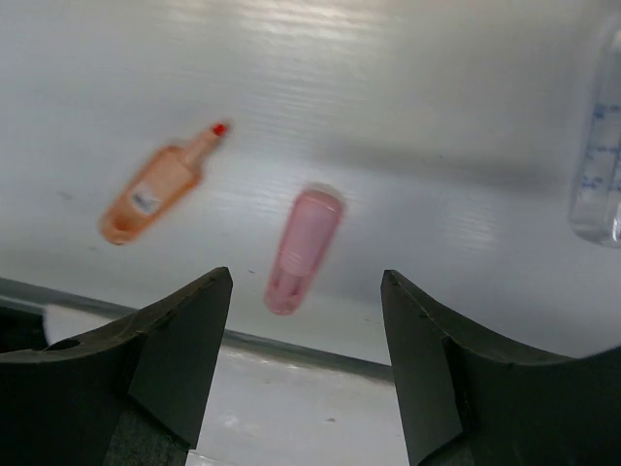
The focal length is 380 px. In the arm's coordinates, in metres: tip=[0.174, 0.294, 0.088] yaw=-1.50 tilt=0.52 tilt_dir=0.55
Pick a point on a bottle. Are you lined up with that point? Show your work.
Bottle: at (173, 170)
Going straight down, the gripper lands at: (342, 213)
Offset right in the picture ≈ -0.096 m
Offset up in the picture ≈ 0.022 m
Picture right, in the arm's axes = (cos(yaw), sin(yaw)) = (cos(-1.50), sin(-1.50)) = (0.071, -0.997)
Picture up, in the arm's axes = (-sin(yaw), cos(yaw)) = (0.997, 0.071)
Move = offset right * picture right + offset up * picture up = -0.096 * (0.071, -0.997) + 0.022 * (0.997, 0.071) = (0.015, 0.097) m
Goal = tip + move = (0.174, 0.294) + (0.015, 0.097) = (0.189, 0.391) m
Distance to move = sqrt(0.015^2 + 0.097^2) = 0.098 m
Lined up (within 0.02 m)? 0.098 >= 0.02, so no
